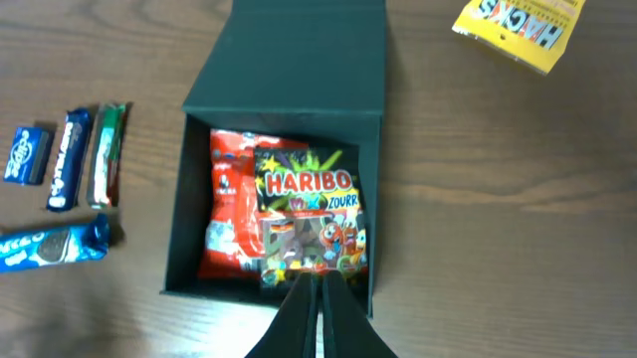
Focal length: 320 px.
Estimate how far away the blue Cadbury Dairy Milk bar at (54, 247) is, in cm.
38.2
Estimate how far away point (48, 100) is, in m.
0.45
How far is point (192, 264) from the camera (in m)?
0.34
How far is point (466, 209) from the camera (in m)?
0.35
